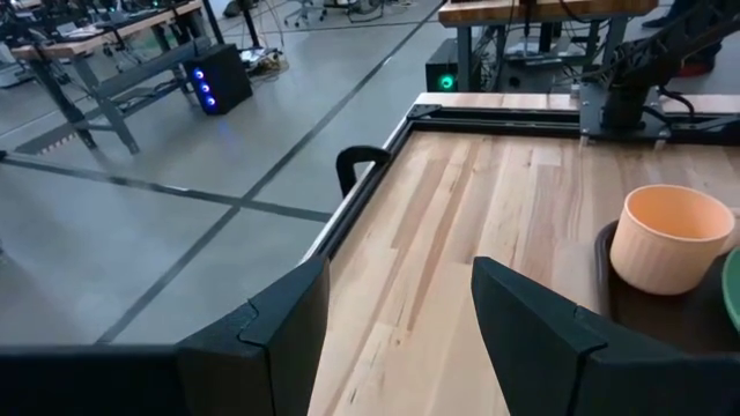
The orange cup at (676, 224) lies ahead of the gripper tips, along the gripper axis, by 26.8 cm.
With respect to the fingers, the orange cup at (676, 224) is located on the right.
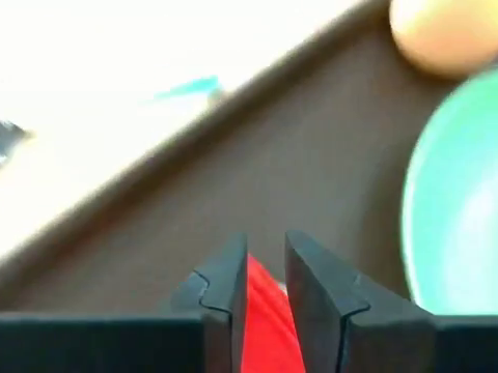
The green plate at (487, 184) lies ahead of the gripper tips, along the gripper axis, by 11.0 cm.
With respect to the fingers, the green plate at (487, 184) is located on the right.
